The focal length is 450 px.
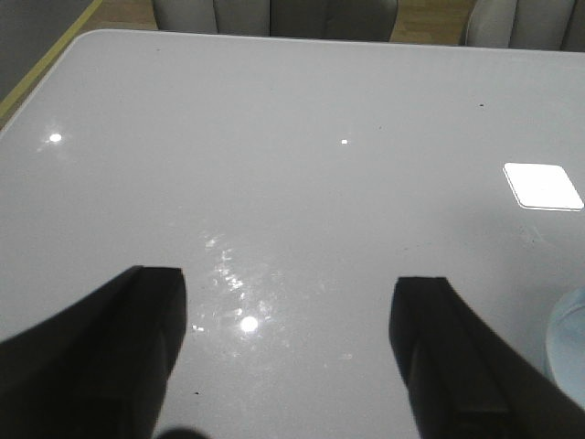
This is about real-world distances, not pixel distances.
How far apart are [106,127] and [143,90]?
9.4 cm

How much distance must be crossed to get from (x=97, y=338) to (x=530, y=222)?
486 millimetres

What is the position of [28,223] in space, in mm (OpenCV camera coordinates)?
(-266, 25, 455)

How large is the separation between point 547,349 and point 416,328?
32.8 cm

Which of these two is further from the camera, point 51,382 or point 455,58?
point 455,58

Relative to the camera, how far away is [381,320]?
15.32 inches

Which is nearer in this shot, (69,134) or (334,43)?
(69,134)

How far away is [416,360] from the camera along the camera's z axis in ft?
0.299

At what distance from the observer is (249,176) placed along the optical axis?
0.517m

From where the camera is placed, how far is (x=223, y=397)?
339 millimetres

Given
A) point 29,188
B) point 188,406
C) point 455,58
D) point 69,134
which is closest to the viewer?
point 188,406

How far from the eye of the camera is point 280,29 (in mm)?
1021

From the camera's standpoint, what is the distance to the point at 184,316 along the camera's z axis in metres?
0.111

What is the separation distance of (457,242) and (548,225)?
105 mm

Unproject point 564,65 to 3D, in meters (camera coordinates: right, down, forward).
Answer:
(0.436, -0.215, 0.726)

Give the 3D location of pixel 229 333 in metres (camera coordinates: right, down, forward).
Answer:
(-0.053, 0.112, 0.376)

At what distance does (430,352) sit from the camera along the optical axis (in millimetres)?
84

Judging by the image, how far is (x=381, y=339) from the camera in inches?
14.83

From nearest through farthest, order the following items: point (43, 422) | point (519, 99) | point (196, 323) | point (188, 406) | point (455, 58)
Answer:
1. point (43, 422)
2. point (188, 406)
3. point (196, 323)
4. point (519, 99)
5. point (455, 58)

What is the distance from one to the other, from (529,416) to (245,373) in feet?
1.018

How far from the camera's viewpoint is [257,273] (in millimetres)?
419

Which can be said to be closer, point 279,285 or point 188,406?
point 188,406

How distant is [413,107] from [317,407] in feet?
1.425
